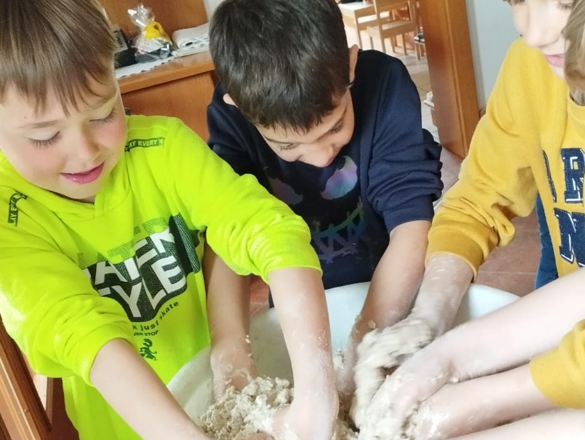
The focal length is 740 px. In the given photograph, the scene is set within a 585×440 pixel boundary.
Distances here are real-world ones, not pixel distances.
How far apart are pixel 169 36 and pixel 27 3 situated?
2.05 metres

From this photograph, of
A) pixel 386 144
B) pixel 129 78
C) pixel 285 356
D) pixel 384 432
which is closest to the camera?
pixel 384 432

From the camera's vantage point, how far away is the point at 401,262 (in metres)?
1.00

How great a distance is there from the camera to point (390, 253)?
1026 millimetres

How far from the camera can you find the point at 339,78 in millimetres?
990

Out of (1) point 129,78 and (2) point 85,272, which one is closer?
(2) point 85,272

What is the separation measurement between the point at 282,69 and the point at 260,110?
0.07 m

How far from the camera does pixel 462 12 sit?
287cm

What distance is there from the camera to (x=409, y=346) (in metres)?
0.82

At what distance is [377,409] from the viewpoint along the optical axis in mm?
772

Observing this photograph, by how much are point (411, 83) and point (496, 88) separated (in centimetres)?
17

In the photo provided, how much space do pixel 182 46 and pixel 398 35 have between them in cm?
295

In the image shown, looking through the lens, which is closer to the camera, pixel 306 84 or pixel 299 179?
pixel 306 84

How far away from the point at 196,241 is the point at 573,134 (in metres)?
0.51

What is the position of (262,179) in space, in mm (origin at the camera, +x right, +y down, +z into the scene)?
(-46, -61, 1148)

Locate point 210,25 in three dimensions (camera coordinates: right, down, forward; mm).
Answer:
(-113, -271, 1056)

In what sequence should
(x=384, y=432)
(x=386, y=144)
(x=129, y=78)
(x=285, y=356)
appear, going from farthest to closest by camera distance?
1. (x=129, y=78)
2. (x=386, y=144)
3. (x=285, y=356)
4. (x=384, y=432)

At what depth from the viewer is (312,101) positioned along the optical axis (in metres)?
0.97

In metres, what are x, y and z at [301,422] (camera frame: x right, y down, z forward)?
(0.01, 0.21, 0.76)

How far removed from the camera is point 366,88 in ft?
3.72

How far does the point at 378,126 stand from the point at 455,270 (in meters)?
0.29

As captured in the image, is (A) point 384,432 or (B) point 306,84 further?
(B) point 306,84

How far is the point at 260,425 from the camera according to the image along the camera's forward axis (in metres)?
0.78
